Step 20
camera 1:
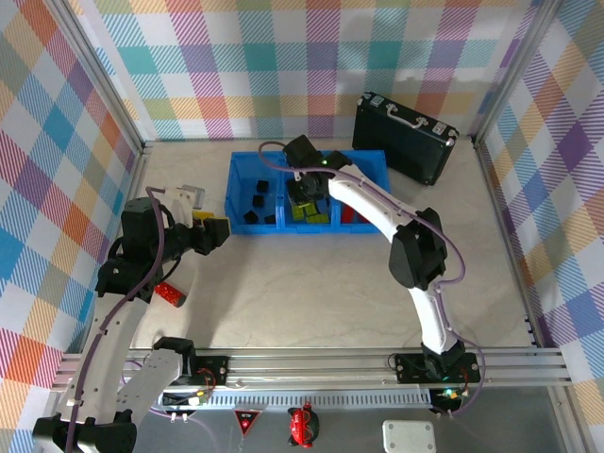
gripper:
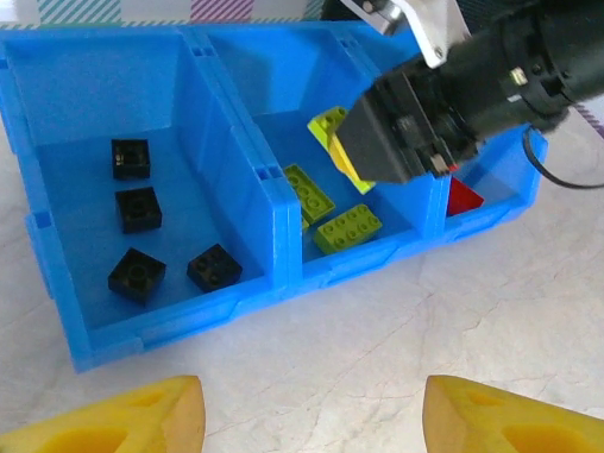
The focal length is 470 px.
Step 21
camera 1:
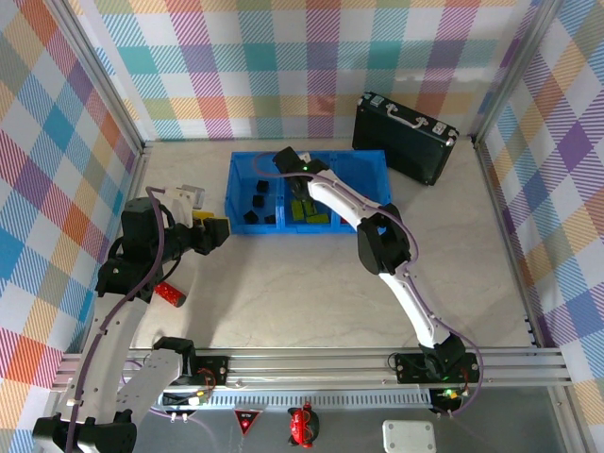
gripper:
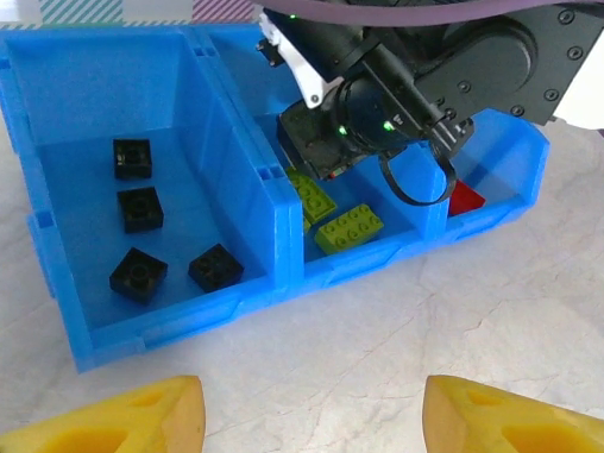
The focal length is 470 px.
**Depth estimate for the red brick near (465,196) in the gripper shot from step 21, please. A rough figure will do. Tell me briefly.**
The red brick near (465,196) in the gripper shot from step 21 sits about 51 cm away.

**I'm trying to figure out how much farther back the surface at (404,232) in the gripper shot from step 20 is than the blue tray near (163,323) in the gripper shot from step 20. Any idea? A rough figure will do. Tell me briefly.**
Something like 10 cm.

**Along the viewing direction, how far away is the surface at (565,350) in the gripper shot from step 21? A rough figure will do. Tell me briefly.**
I'd say 47 cm.

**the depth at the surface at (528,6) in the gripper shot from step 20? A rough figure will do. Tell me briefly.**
22 cm or so.

